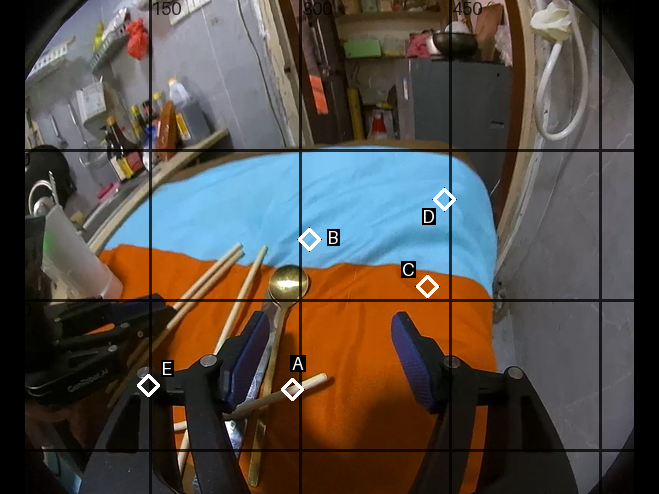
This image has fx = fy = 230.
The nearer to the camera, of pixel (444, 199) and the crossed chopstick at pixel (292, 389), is the crossed chopstick at pixel (292, 389).
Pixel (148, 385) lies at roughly 2.1 inches from the camera.
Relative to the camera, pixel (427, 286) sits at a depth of 5.6 inches.
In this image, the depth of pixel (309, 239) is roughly 7.2 inches.
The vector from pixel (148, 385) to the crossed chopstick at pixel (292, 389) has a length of 2.8 inches.
